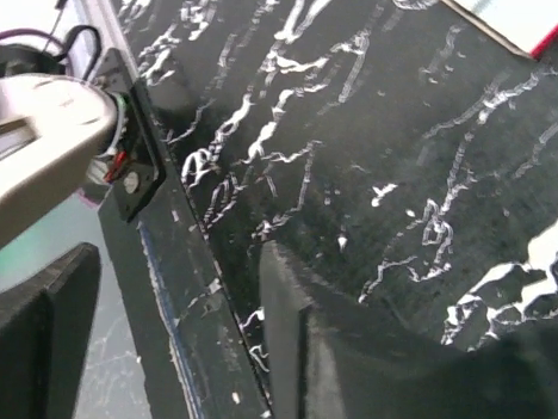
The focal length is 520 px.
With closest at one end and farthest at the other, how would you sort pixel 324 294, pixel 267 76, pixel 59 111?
pixel 324 294
pixel 59 111
pixel 267 76

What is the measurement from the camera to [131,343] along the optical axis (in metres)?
0.433

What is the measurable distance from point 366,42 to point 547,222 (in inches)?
5.38

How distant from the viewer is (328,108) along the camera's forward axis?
1.020 feet

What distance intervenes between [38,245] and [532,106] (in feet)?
1.924

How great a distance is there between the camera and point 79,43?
599 millimetres

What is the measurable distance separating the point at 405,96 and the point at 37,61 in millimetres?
294

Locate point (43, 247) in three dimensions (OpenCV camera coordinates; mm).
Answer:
(-297, 49, 618)

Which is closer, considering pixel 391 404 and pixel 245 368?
pixel 391 404

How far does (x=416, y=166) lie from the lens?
0.266m

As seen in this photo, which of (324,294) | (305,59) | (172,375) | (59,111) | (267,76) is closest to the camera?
(324,294)

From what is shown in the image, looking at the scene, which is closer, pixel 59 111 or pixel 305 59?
pixel 59 111

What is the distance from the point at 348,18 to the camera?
1.013 ft

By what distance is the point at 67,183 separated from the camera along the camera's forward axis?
0.137 metres

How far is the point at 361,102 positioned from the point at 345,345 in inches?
9.00

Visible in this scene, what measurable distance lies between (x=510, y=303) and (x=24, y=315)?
19.6 cm

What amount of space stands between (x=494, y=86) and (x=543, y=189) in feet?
0.168

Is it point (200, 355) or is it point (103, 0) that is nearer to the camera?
point (200, 355)

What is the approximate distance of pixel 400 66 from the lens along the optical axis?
0.920 ft

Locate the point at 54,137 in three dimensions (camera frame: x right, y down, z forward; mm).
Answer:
(-59, -19, 128)

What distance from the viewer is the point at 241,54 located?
1.237ft

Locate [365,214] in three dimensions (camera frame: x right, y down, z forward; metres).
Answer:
(0.044, 0.002, 0.284)

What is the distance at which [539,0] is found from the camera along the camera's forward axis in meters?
0.226
